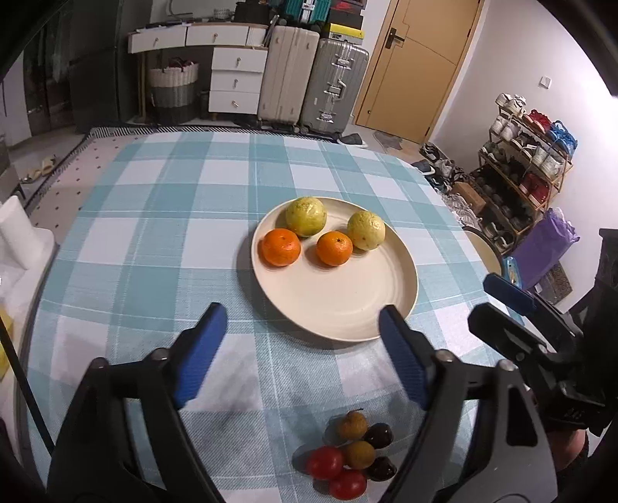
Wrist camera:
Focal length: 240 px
depth margin point (178, 112) over point (336, 406)	1.290 metres
distance between point (293, 269) and point (500, 173)	1.969 metres
farther object (point (221, 246) | point (500, 173))	point (500, 173)
